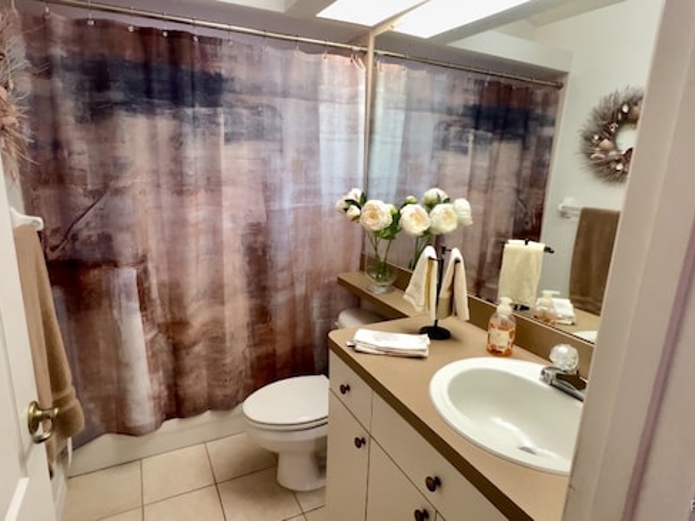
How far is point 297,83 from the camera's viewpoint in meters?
1.83

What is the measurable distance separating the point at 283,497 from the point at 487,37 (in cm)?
217

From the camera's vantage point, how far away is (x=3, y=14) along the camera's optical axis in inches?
50.4

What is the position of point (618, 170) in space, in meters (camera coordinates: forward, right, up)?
(1.10, 0.73, 0.24)

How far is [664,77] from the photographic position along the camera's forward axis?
1.16 ft

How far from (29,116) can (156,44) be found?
562mm

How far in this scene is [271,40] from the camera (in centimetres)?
183

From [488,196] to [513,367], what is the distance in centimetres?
73

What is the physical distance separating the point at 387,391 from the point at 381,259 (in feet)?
3.15

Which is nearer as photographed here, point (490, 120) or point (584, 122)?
point (584, 122)

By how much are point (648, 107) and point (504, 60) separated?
1.38 meters

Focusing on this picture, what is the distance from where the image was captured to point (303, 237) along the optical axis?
2017 mm

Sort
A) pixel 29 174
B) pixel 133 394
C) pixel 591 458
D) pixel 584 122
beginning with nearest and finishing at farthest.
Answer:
pixel 591 458, pixel 584 122, pixel 29 174, pixel 133 394

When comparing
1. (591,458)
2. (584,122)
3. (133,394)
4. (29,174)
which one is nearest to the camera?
(591,458)

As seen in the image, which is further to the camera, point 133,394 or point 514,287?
point 133,394

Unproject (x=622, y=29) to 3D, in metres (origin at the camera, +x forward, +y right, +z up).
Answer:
(1.10, 0.74, 0.62)

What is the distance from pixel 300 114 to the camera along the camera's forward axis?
1.87 m

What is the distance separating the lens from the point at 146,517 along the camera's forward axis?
5.36 ft

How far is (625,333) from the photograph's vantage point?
0.39 meters

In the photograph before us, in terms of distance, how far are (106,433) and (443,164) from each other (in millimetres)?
2068

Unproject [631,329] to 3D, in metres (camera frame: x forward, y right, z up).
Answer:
(0.38, 0.26, -0.06)

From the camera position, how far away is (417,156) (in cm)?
193
